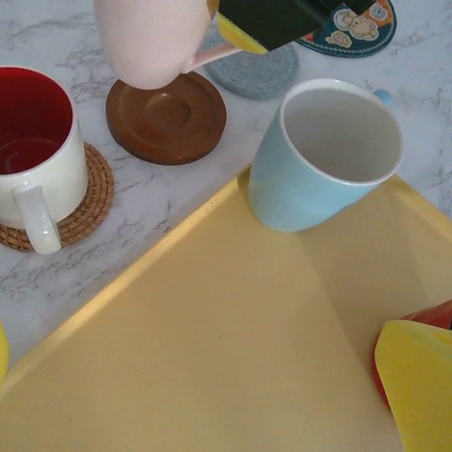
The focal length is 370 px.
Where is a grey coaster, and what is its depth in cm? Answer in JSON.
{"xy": [257, 71], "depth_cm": 37.8}
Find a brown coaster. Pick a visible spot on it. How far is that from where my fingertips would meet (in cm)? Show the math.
Where the fingertips would meet: pixel (191, 339), depth ≈ 9.5 cm
Brown coaster: pixel (167, 115), depth ≈ 33.5 cm
Ahead = object depth - fingertip depth = 33.5 - 9.5 = 24.0 cm
Right of the fingertips ≈ -2.0 cm
Down from the fingertips ≈ -12.9 cm
Straight-line distance = √(ahead² + right² + down²) = √(24.0² + (-2.0)² + (-12.9)²) = 27.3 cm
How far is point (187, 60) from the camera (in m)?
0.247
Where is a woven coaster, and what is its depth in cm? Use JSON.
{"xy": [90, 202], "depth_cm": 29.1}
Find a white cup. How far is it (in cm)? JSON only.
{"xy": [10, 155], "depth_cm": 28.7}
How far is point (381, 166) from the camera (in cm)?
23.4
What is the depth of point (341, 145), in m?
0.275
